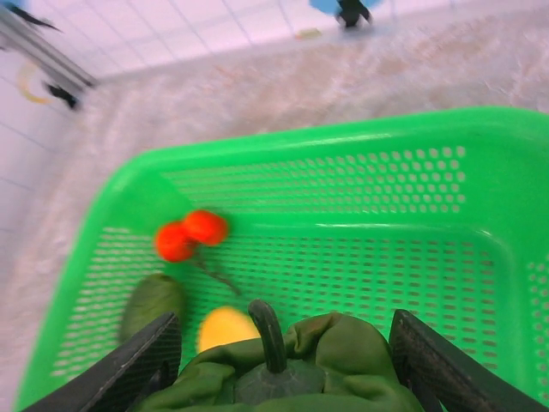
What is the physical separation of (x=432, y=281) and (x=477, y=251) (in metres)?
0.038

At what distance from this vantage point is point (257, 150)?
0.238 m

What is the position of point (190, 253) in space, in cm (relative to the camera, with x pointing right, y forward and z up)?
(-8.8, 33.5, -4.7)

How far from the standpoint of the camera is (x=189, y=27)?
48.9 centimetres

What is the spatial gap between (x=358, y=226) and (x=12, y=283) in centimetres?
53.1

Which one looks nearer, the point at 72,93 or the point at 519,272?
the point at 519,272

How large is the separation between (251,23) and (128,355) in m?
0.476

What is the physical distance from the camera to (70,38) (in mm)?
589

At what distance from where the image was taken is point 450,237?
24.8 cm

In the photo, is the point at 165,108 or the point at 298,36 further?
the point at 165,108

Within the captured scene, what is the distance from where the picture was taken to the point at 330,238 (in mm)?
291

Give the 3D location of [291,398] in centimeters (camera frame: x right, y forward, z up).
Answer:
(0.3, 6.6, -3.8)

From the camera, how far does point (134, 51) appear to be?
1.893 ft

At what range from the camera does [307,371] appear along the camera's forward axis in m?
0.081

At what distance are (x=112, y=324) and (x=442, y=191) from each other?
0.968 ft

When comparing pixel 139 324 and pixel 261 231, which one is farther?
pixel 261 231

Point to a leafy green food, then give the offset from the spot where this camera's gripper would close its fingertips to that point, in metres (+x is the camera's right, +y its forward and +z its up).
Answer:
(292, 373), offset (0.001, -0.015, -0.005)

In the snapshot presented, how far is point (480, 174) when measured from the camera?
20.0 centimetres
